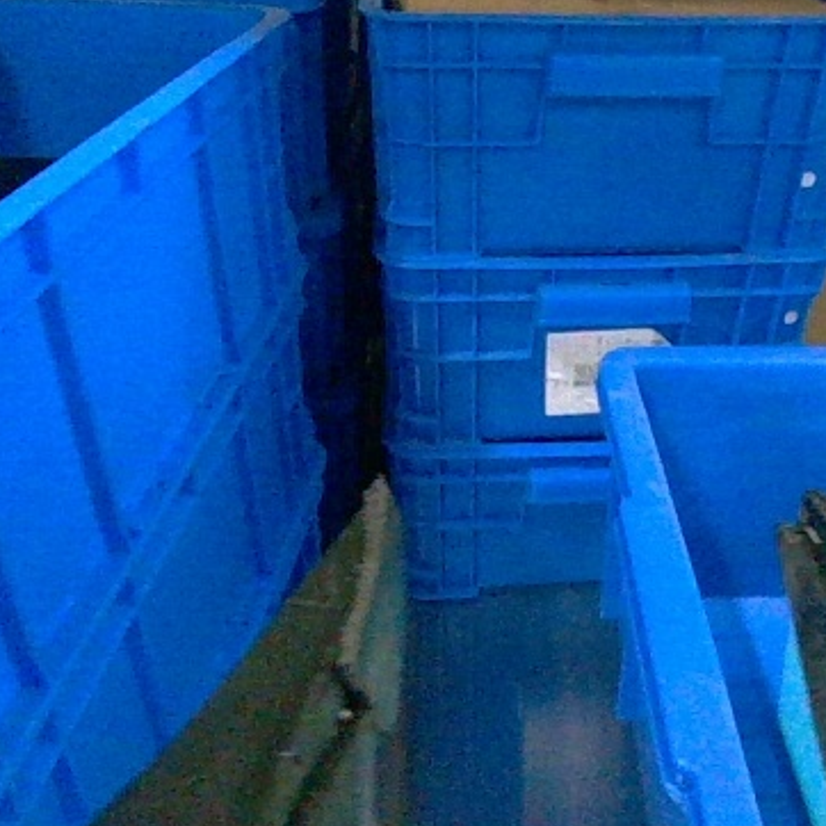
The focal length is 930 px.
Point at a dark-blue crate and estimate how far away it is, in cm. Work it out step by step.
Location: (498, 341)
Edge pixels: (386, 353), (801, 336)
Apparent span = sqrt((801 - 386)^2 + (353 - 336)^2) = 415 px
Real span ≈ 29.6 cm
Depth = focal length * real span / apparent span = 930 * 29.6 / 415 = 66.3 cm
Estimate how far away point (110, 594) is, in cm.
34.7
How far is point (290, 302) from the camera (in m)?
0.570
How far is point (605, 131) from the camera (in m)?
0.569
